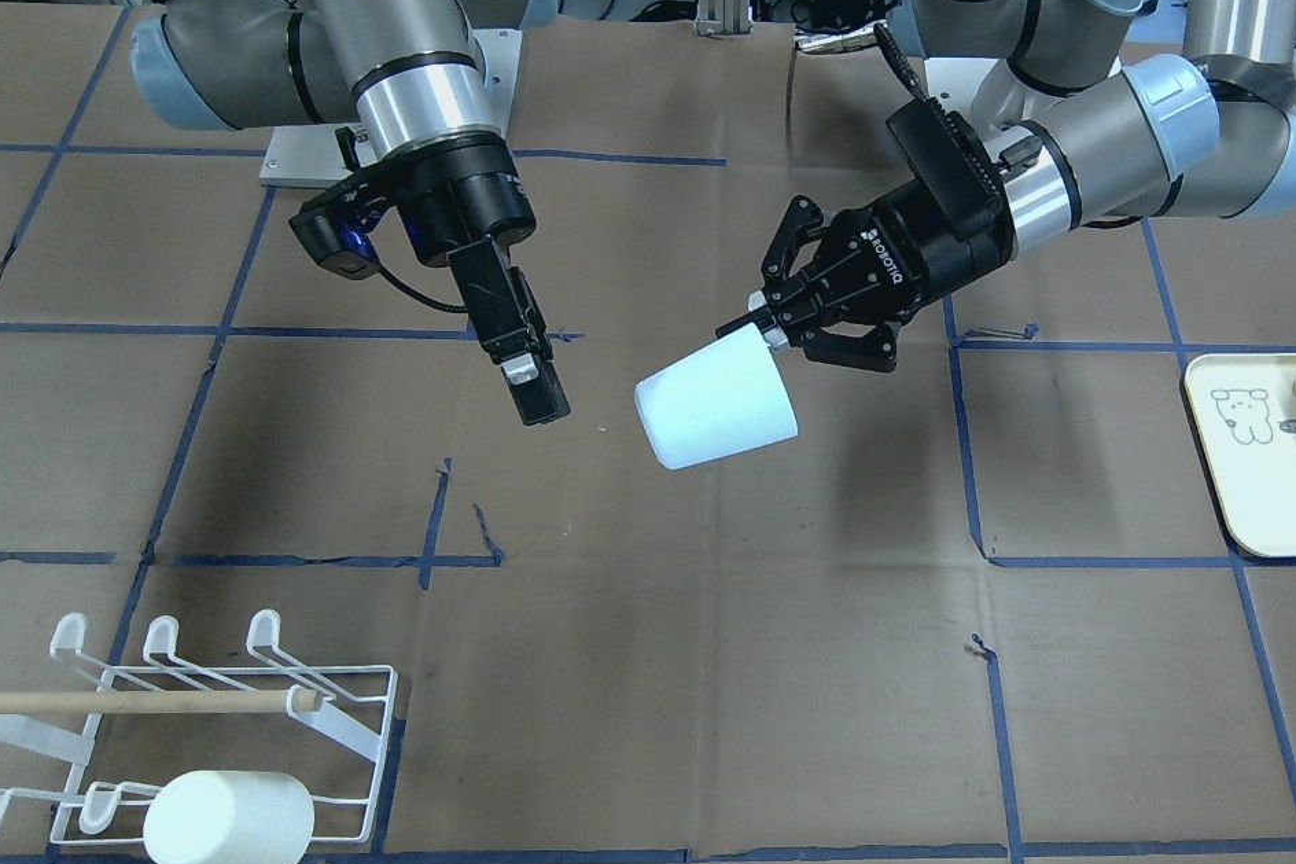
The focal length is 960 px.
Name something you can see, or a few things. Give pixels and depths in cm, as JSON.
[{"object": "cream white ikea cup", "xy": [235, 828], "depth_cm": 58.9}, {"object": "cream serving tray", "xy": [1287, 473], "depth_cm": 92.3}, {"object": "white cup drying rack", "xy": [150, 720], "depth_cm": 76.5}]
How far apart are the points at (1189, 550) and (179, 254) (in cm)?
104.7
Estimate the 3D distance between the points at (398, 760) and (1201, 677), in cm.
67.0
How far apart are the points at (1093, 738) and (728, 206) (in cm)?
65.1
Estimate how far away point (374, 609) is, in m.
0.820
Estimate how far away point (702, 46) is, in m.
1.170
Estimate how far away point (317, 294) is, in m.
0.979
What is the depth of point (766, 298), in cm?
60.3
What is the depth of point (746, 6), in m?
1.164
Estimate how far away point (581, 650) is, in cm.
80.5
